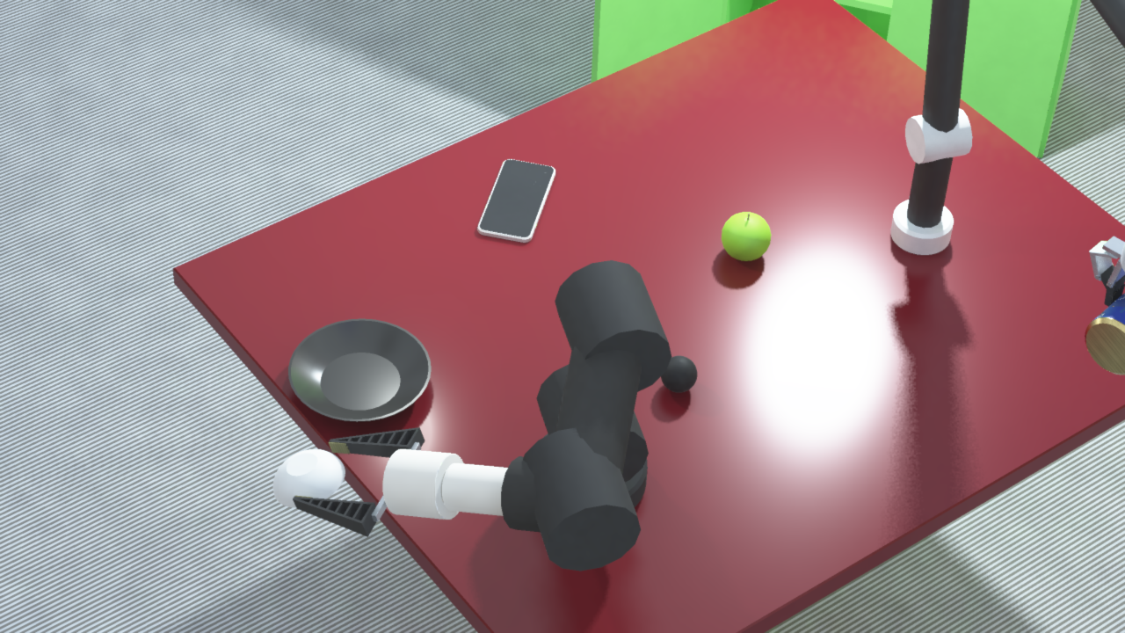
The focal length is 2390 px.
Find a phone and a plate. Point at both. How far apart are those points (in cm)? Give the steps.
Phone: pixel (517, 200), depth ~ 299.6 cm
Plate: pixel (359, 369), depth ~ 278.6 cm
Gap across the image ~ 27.3 cm
Depth gap = 299.6 - 278.6 = 21.0 cm
Straight-line distance = sqrt(gap across the image**2 + depth gap**2) = sqrt(27.3**2 + 21.0**2) = 34.4 cm
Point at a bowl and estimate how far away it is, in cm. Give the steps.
Position in the image: (308, 476)
Edge pixels: (273, 487), (342, 466)
Size in the image = sqrt((342 - 273)**2 + (487 - 466)**2) = 72 px
Physical size ~ 7.6 cm
Distance = focal length * physical size / size in the image = 2390 * 7.6 / 72 = 252.3 cm
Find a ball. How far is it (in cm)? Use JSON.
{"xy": [679, 374], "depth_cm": 275.0}
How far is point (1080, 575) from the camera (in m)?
3.41
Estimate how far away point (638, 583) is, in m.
2.58
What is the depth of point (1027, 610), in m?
3.36
